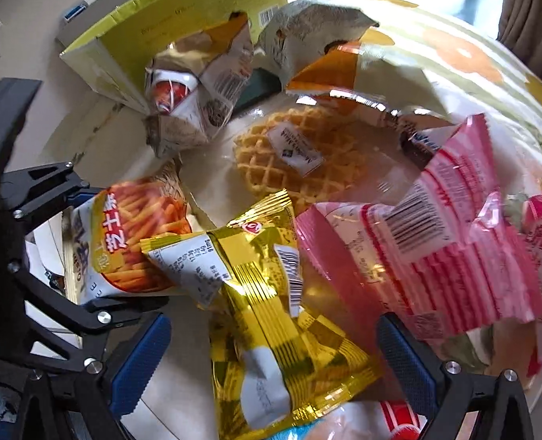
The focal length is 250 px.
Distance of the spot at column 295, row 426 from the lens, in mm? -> Around 79 mm.
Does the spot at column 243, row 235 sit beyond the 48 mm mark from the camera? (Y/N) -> Y.
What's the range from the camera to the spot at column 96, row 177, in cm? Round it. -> Roughly 22 cm from the viewpoint.
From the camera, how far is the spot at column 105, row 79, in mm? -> It's 192 mm away.
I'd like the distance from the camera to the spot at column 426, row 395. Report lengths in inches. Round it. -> Around 2 in.
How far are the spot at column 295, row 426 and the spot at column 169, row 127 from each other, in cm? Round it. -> About 18 cm apart.
